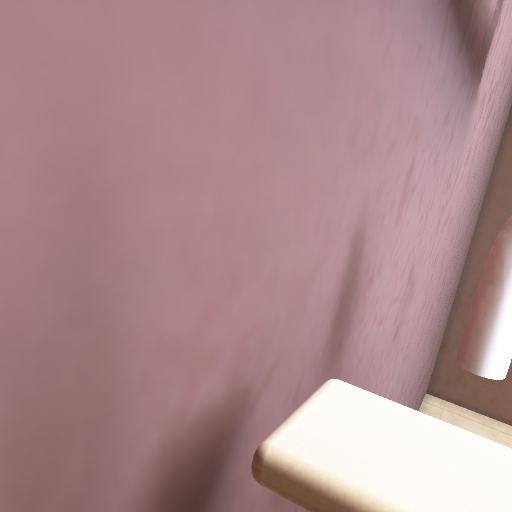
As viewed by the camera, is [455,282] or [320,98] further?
[455,282]

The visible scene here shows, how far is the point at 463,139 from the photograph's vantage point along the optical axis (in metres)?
1.027

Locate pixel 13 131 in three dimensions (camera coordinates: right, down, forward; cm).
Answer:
(-6.8, -3.5, 13.7)

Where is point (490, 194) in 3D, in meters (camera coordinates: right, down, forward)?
(1.092, -0.286, 2.286)

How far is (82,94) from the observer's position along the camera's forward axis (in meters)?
0.154

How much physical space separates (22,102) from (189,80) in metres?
0.077

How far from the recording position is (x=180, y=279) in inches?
9.09

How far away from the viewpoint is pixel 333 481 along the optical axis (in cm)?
21.5

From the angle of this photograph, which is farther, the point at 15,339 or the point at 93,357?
the point at 93,357

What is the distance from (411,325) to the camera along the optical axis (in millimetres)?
1114

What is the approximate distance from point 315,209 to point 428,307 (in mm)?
1096

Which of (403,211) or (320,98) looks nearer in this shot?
(320,98)

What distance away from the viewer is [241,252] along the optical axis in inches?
10.96

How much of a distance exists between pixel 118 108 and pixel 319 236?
244 mm

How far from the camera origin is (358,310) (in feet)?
1.925

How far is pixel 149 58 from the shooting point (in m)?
0.175

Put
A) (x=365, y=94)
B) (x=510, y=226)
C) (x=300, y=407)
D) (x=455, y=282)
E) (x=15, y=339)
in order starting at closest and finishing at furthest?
(x=15, y=339), (x=300, y=407), (x=365, y=94), (x=510, y=226), (x=455, y=282)

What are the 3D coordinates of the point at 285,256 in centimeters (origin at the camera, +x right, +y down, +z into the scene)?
(2.0, 0.0, 33.8)

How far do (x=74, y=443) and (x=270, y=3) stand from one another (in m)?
0.215

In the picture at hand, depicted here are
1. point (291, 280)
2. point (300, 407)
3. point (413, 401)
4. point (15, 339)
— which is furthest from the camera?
point (413, 401)

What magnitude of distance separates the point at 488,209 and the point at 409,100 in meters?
1.996

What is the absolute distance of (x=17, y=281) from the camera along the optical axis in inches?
5.96

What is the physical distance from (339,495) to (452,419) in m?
2.344
